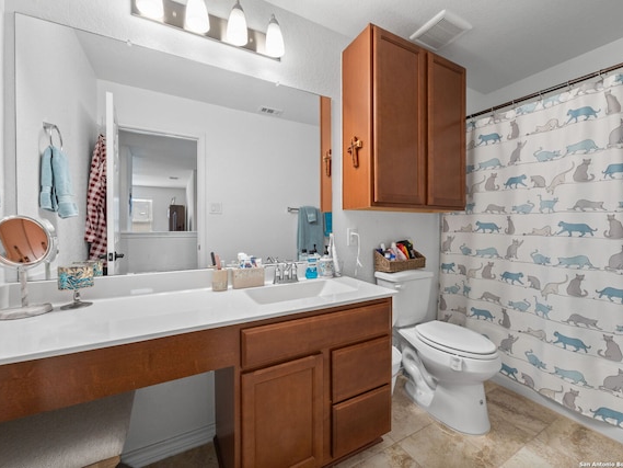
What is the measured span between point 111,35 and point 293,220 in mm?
1169

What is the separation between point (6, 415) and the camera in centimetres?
70

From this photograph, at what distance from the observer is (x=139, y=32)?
125 cm

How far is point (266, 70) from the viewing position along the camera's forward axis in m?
1.50

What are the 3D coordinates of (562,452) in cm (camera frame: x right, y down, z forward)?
(129, 112, 132)

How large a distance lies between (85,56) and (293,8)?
3.48 ft

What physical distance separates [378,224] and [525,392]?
4.99 feet

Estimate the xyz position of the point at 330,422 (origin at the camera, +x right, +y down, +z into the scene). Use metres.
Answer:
(0.08, 0.81, 1.15)

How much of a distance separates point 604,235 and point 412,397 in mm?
1471

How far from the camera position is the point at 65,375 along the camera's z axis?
2.42 ft

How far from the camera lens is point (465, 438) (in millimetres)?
1435

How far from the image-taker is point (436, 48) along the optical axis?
1.84m

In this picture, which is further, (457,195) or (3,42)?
(457,195)

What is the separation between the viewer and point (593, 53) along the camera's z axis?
5.71 ft

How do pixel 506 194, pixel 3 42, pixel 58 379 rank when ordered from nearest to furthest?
pixel 58 379
pixel 3 42
pixel 506 194

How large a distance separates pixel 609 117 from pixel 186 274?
236 cm

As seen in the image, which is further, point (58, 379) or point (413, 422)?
point (413, 422)

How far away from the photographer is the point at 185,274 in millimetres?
1341

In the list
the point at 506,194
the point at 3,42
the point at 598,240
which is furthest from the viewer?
the point at 506,194

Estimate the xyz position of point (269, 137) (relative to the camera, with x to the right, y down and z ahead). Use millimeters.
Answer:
(-232, -547, 1541)

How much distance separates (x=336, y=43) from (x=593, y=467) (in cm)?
267

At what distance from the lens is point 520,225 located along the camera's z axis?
1.75m

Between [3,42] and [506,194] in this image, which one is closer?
[3,42]
